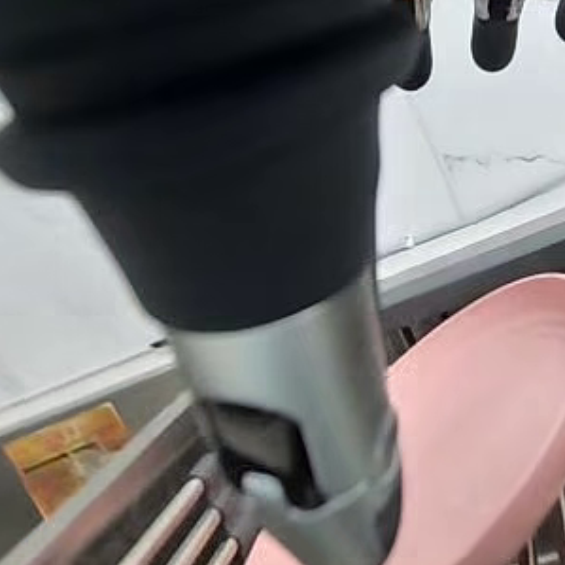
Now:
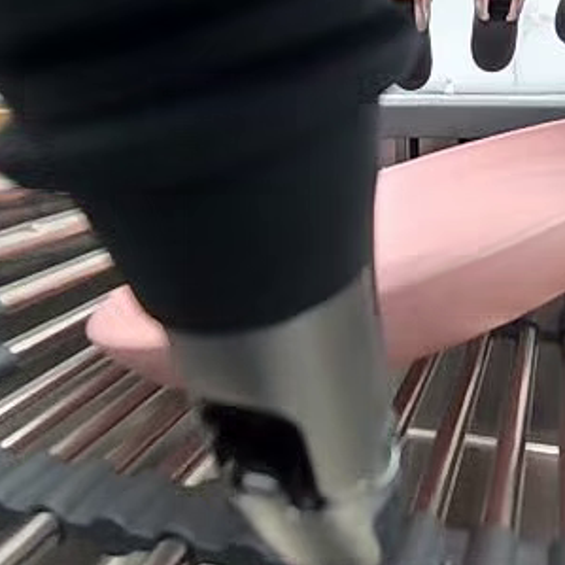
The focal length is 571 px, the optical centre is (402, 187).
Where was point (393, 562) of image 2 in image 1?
out of view
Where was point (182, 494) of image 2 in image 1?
out of view
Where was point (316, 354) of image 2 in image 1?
on the gripper
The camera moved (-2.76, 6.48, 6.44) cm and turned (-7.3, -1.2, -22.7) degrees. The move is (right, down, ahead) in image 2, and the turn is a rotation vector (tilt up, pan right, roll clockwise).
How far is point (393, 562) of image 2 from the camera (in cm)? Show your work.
Match in image 1: out of view, so can't triangulate
Depth by eye ≈ 9.3 cm
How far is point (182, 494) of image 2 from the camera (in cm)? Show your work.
Match in image 1: out of view, so can't triangulate
Depth by eye ≈ 11.4 cm
